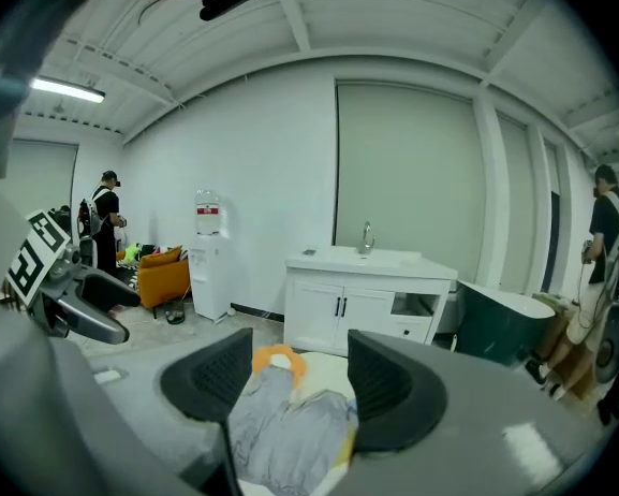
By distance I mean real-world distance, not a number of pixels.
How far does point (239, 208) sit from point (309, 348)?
4.574ft

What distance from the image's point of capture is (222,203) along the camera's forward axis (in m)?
1.519

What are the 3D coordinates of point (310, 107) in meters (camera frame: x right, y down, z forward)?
(0.034, -1.333, 1.279)

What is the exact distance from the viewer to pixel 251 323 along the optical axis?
1491mm

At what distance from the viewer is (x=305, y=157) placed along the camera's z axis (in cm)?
135.8

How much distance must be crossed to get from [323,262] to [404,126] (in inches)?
62.57

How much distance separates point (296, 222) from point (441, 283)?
3.852 feet

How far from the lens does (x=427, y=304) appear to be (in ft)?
3.006

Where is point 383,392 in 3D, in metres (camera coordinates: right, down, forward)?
(0.035, 0.065, 0.056)

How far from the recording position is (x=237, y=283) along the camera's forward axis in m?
1.634

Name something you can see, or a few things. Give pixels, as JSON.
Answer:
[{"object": "shorts", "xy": [290, 432]}]

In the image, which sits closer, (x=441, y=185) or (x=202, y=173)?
(x=441, y=185)

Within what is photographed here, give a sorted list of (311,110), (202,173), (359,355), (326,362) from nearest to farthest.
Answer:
1. (359,355)
2. (326,362)
3. (311,110)
4. (202,173)

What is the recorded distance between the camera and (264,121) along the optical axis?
4.478 feet

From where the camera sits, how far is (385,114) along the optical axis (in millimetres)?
1287

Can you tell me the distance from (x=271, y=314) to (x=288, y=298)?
763 mm

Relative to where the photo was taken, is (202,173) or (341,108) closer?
(341,108)

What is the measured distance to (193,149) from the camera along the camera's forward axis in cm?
154.9
